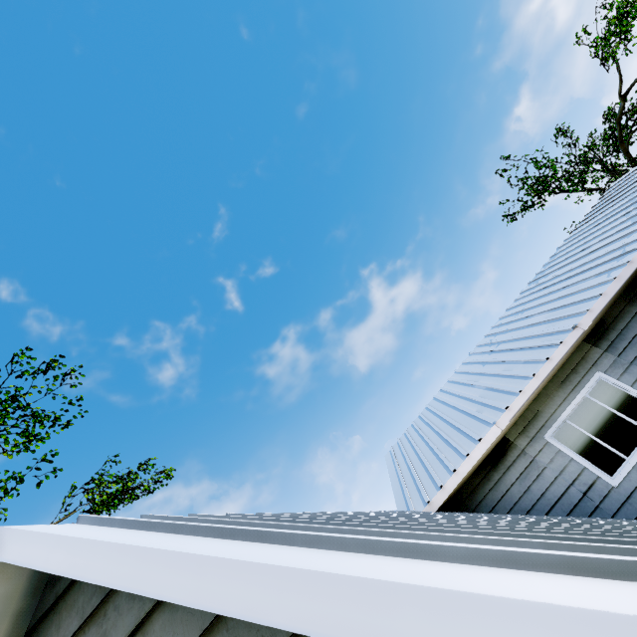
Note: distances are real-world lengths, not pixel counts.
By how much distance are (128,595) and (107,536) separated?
319 millimetres

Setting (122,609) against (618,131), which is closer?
(122,609)

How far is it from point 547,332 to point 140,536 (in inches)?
386

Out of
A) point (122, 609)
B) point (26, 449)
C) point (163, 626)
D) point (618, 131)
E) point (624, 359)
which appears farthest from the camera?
point (618, 131)

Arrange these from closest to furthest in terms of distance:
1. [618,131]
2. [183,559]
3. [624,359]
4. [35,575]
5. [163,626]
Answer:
1. [183,559]
2. [163,626]
3. [35,575]
4. [624,359]
5. [618,131]

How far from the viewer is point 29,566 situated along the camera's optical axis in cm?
154

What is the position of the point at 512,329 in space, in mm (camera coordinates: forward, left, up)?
(11305, -6871, -406)

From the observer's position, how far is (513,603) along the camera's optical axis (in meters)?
0.68

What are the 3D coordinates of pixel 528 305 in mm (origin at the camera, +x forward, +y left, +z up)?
(11820, -7776, 499)

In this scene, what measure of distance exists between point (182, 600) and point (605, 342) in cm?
974

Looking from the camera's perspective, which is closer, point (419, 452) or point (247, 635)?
point (247, 635)

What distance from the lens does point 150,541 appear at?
1383 mm

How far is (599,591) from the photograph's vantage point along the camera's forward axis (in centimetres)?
76

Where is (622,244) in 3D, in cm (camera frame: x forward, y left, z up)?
(841, -803, 196)

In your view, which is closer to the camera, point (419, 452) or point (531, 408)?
point (531, 408)

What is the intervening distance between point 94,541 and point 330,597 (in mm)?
1174

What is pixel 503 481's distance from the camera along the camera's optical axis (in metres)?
7.36

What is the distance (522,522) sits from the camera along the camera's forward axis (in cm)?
322

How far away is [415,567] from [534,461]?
8.15 meters

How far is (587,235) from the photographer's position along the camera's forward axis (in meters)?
11.6

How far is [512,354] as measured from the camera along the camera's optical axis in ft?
31.5

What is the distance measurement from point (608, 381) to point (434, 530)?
7.92m

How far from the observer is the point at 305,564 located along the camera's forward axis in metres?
0.98
